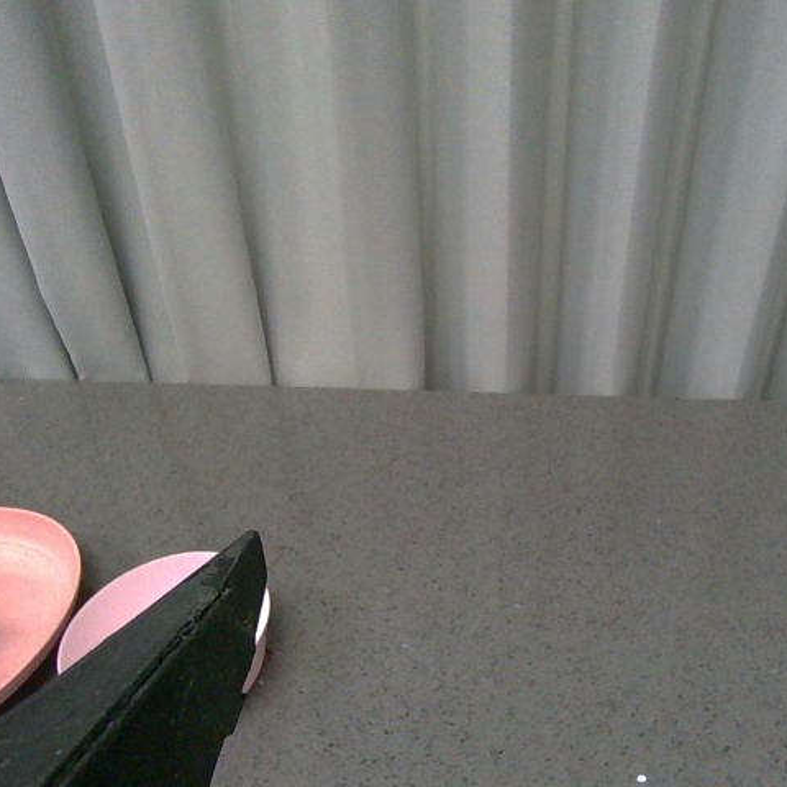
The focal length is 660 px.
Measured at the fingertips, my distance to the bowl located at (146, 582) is 41.9 centimeters.
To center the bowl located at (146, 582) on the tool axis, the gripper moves 22.5 centimeters to the left and 25.7 centimeters down.
